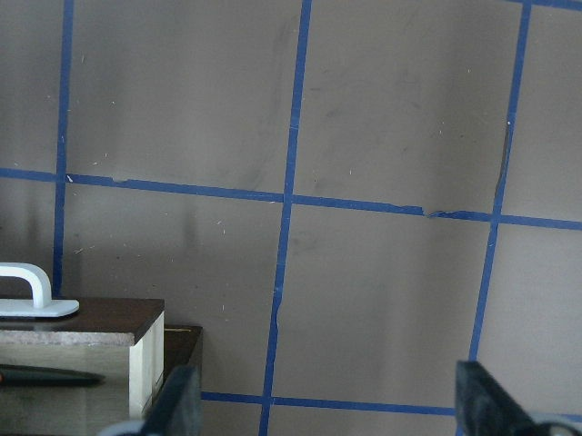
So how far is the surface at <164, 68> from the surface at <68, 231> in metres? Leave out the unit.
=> 0.204
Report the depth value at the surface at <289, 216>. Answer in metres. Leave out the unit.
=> 0.468
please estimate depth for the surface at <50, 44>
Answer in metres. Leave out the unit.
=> 0.433
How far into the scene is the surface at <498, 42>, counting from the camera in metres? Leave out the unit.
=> 0.453
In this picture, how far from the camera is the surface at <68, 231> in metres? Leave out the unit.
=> 0.459
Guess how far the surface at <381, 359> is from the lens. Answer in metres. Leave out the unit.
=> 0.495
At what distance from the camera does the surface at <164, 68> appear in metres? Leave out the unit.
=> 0.441
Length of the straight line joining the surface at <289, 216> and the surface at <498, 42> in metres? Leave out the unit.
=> 0.294
